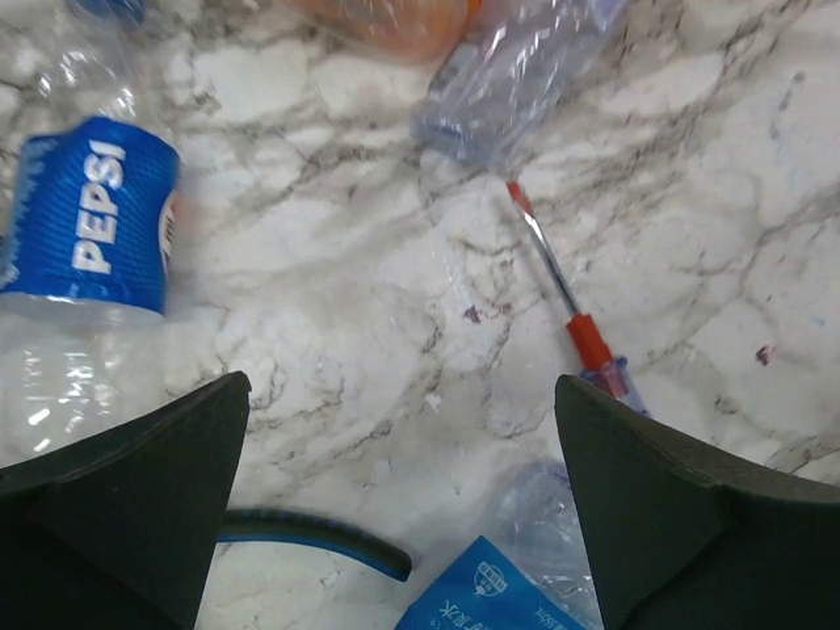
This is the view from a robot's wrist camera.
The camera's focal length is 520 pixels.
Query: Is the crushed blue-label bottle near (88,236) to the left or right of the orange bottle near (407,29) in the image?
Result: left
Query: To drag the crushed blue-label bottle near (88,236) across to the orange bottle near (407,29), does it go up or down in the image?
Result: up
